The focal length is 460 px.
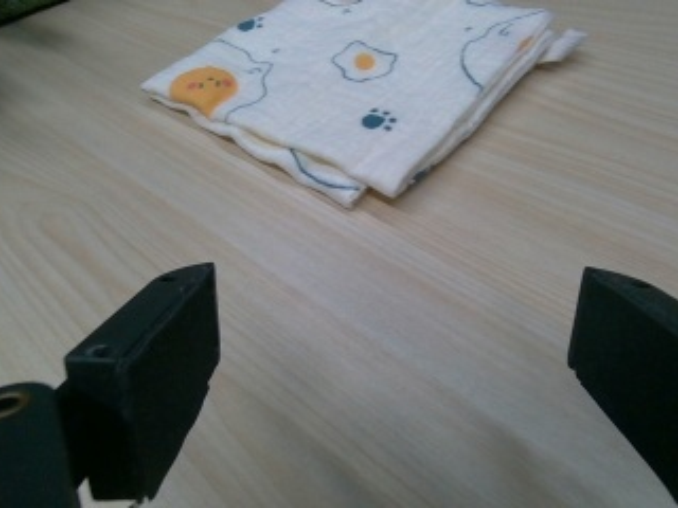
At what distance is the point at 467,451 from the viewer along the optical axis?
4.59 inches

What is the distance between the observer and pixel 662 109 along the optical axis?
198 mm

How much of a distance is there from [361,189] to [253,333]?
6.7 centimetres

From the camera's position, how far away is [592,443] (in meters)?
0.115

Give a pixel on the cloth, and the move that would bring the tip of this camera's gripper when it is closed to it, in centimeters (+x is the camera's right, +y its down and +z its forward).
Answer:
(357, 85), offset (-0.3, -8.4, 9.8)

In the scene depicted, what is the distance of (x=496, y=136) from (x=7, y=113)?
0.249 meters

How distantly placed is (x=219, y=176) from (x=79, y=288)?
0.225 feet

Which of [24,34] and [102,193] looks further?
[24,34]

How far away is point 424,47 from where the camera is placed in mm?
223

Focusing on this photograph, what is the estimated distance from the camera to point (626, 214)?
162 mm

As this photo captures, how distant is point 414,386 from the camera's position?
0.129m

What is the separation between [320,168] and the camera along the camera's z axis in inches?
7.17

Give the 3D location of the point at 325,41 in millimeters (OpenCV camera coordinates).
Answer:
(-7, -110, 237)

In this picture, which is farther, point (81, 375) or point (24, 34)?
point (24, 34)

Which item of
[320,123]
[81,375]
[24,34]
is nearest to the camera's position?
[81,375]

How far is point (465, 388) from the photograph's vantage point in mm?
127

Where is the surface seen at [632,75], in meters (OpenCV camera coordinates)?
(0.141, -0.086, 0.217)

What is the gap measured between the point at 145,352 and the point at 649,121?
0.217 meters
